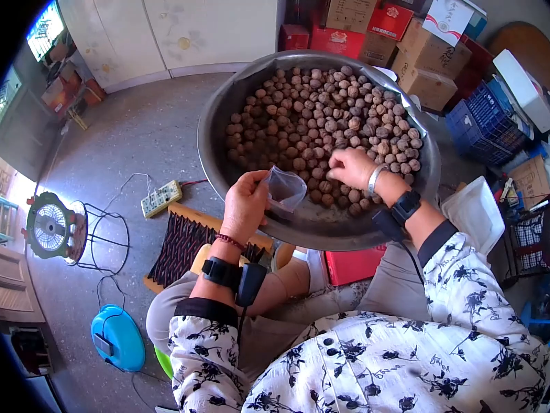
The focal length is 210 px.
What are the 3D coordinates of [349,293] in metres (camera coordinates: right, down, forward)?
(0.186, 0.224, 0.487)

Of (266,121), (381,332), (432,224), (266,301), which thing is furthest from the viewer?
(266,121)

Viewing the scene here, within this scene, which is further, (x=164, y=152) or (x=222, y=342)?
(x=164, y=152)

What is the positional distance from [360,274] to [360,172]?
11.44 inches

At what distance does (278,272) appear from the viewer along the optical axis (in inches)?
20.56

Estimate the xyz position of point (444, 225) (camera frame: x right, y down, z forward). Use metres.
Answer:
(0.281, 0.032, 0.269)

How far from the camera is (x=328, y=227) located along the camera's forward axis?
0.56 m

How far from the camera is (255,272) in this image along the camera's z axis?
0.31 metres

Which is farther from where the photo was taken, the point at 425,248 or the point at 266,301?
the point at 266,301

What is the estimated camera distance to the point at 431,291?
0.910 ft

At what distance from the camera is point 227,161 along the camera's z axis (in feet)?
1.79

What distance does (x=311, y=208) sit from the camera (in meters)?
0.57

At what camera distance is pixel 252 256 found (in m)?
0.56

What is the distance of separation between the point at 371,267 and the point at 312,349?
1.125 ft

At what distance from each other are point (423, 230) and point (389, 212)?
7.1 cm

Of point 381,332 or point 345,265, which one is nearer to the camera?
point 381,332

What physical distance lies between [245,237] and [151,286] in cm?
42.0

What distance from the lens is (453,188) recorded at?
90.4cm

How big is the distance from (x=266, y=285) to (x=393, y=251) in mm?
331

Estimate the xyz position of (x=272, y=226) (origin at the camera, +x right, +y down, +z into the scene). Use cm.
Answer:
(-0.4, 3.8, 40.8)

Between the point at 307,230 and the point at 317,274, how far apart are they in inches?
4.76

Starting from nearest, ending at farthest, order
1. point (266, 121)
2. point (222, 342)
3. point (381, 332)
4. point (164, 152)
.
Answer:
point (381, 332), point (222, 342), point (266, 121), point (164, 152)

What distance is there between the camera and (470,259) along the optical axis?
0.704 ft
